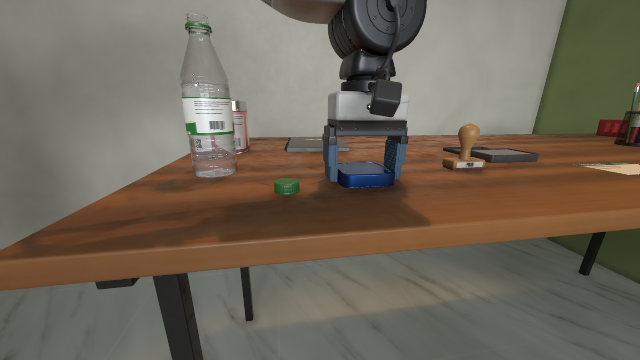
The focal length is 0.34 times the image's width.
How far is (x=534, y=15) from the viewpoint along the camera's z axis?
57.11 inches

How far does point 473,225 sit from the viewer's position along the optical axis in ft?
0.715

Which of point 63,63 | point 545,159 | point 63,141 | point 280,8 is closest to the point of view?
point 280,8

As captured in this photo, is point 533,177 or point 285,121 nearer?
point 533,177

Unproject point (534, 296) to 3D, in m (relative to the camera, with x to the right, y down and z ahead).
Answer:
(1.021, 0.554, 1.124)

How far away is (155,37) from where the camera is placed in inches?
45.86

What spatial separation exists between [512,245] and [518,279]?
39.1cm

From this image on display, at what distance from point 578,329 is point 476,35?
5.098 feet

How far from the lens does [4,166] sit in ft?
3.981

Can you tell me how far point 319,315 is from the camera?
39.85 inches

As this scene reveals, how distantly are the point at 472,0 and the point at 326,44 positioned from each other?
0.896 metres

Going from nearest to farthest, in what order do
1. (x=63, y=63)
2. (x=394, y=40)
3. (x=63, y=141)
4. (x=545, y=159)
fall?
(x=394, y=40), (x=545, y=159), (x=63, y=63), (x=63, y=141)

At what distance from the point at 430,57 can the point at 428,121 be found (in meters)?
0.376

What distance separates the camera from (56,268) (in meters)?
0.166

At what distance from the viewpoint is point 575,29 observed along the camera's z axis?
1.422 metres

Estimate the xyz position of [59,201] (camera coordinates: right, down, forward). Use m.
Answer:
(-1.438, 0.119, 1.304)

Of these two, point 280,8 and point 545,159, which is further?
point 545,159

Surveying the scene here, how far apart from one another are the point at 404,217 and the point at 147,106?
1481 millimetres

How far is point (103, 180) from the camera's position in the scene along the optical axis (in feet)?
4.299

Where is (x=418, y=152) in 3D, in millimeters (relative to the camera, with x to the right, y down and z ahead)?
(236, -66, 565)

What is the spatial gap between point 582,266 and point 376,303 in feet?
3.860

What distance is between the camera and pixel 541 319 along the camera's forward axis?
39.40 inches

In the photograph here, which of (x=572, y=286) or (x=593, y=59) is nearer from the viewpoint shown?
(x=572, y=286)
